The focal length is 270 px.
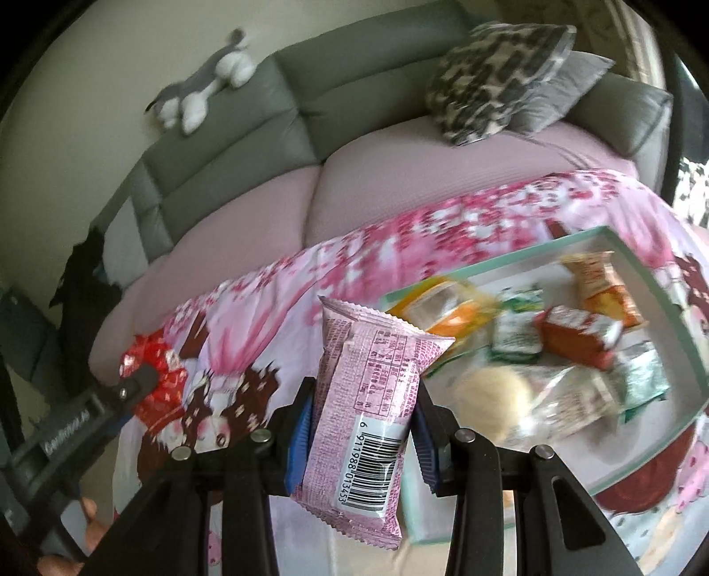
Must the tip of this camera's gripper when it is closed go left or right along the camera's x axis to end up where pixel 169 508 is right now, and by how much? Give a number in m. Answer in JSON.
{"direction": "left", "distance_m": 0.049}

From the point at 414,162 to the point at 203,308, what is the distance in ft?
1.618

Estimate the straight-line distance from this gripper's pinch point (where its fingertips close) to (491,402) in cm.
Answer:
9.6

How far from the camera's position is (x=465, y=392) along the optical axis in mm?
176

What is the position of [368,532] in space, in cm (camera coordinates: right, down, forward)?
(0.3, 8.9, 8.5)

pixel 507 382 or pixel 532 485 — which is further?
pixel 507 382

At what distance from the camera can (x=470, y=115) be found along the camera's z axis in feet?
1.314

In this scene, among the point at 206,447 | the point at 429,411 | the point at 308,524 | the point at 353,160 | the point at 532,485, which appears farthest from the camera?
the point at 353,160

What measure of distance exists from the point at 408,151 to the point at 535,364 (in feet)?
1.668

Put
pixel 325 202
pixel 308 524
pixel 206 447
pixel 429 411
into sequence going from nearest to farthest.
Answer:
pixel 429 411, pixel 308 524, pixel 206 447, pixel 325 202

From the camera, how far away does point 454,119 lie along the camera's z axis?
42.4 cm

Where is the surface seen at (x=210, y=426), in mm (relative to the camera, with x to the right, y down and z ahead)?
(-191, 145, 291)

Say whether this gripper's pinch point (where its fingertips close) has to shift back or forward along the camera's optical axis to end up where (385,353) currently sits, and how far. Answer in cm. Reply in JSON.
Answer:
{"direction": "back", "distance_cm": 2.5}

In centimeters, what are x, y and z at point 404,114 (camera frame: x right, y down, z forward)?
(14.3, -63.5, 69.3)

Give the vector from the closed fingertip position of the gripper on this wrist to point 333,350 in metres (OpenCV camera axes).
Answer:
(-0.012, -0.022, -0.021)

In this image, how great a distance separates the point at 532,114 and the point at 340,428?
0.633 m

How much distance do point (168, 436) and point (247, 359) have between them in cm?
18.7

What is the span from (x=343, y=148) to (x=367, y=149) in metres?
0.174

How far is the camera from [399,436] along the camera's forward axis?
92 mm

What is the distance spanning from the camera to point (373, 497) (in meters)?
0.083

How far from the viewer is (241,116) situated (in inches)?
29.53

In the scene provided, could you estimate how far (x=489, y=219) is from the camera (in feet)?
1.033

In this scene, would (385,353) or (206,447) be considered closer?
(385,353)

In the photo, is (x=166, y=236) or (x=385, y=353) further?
(x=166, y=236)

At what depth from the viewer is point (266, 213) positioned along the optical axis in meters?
0.647

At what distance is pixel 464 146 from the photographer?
1.424ft

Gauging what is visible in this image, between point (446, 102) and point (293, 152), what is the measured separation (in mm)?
576
